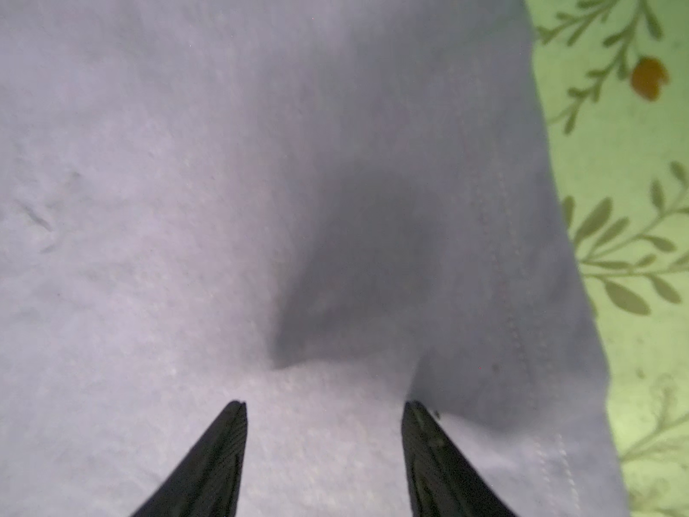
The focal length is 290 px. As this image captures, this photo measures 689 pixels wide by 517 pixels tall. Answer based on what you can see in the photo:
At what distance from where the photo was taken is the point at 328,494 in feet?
0.387

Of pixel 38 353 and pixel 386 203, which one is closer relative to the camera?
pixel 386 203

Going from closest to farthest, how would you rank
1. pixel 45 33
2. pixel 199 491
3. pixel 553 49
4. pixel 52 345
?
pixel 199 491 < pixel 553 49 < pixel 45 33 < pixel 52 345

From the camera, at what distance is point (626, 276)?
9.0cm

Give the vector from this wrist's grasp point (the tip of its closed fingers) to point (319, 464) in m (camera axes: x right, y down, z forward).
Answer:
(-0.003, 0.028, 0.021)

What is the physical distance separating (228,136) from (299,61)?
0.111ft

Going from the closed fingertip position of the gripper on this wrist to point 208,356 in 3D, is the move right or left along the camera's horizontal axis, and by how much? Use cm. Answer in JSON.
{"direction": "left", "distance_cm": 4.8}

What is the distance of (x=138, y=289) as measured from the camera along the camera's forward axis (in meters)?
0.116

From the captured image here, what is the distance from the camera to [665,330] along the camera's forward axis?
3.58 inches

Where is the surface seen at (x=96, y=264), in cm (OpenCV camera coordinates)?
(-10.6, 0.2, 11.7)

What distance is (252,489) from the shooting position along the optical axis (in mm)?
123

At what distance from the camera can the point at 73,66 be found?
0.340 ft

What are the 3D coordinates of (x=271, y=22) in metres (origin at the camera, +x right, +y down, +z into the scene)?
(-0.024, -0.072, 0.092)

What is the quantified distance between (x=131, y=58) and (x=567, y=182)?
0.151 m

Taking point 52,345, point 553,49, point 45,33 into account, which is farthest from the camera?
point 52,345

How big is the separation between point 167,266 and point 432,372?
0.107 meters

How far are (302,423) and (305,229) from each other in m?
0.071

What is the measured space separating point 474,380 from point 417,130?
7.9 cm

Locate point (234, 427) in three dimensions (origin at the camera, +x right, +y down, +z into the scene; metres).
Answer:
(-0.032, 0.046, 0.083)

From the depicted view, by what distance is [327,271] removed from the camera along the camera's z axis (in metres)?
0.103

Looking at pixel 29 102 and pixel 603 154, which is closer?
pixel 603 154

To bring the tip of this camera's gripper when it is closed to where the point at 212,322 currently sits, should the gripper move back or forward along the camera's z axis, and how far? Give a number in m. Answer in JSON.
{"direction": "forward", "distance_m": 0.018}

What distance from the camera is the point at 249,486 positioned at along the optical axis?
12.3cm

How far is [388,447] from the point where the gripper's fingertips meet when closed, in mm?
33

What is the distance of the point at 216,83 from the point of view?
0.319ft

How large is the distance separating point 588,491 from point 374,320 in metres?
0.086

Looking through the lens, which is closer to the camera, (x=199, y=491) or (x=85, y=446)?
(x=199, y=491)
